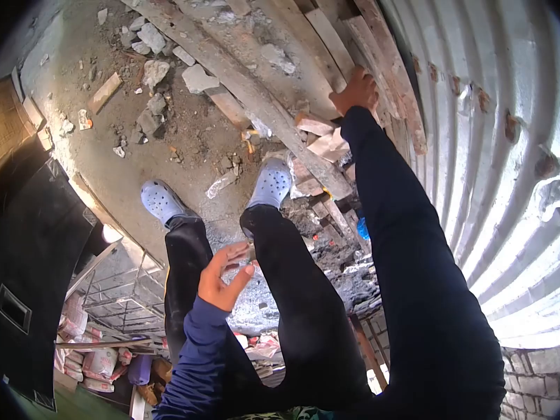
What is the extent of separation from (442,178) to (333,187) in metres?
0.382

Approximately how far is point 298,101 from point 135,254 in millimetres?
939

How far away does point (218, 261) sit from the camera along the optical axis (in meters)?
0.336

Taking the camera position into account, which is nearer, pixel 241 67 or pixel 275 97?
pixel 241 67

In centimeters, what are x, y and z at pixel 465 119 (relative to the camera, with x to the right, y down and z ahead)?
(33.7, -17.0, 25.7)

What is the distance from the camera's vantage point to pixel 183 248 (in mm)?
592

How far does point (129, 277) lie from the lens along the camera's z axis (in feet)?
2.948

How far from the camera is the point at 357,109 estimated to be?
419 millimetres

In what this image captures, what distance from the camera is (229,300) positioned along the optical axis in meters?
0.314

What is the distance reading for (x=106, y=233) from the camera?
2.282 feet

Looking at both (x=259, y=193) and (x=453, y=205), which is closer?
(x=453, y=205)

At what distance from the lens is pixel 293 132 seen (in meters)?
0.589

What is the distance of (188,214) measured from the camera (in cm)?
72.6

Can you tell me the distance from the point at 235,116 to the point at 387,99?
1.360 ft

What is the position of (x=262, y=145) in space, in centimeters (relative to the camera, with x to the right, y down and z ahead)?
(-5.6, -20.8, 66.9)

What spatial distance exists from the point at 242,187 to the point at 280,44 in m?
0.486

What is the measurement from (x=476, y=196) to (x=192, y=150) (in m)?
0.776

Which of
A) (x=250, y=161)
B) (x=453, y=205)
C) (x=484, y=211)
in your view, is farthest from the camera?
(x=250, y=161)

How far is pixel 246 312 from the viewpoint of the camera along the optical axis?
138.5 centimetres

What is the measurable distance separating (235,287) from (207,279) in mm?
48

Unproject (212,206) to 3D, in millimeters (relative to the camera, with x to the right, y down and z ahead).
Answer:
(-253, -15, 775)

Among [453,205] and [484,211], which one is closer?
[484,211]

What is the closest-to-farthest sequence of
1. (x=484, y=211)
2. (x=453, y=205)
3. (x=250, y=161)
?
(x=484, y=211), (x=453, y=205), (x=250, y=161)
